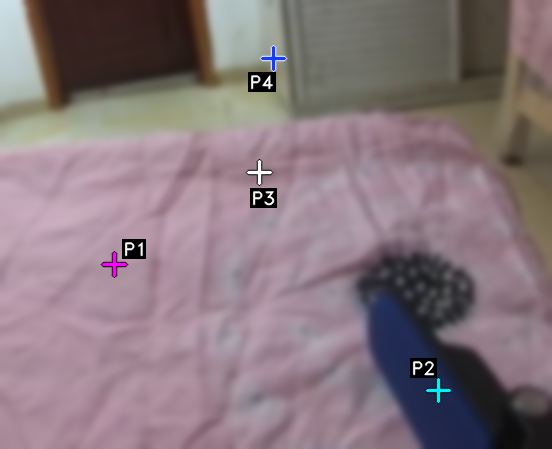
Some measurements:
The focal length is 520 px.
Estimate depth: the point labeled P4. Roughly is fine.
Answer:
2.28 meters.
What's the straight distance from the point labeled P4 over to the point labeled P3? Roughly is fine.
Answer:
2.10 meters.
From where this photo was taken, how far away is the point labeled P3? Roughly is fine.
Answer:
0.30 meters.
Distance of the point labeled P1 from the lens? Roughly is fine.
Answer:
0.25 meters.
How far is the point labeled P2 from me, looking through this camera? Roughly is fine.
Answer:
0.09 meters.
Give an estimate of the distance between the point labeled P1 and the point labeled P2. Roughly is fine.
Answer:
0.19 meters.
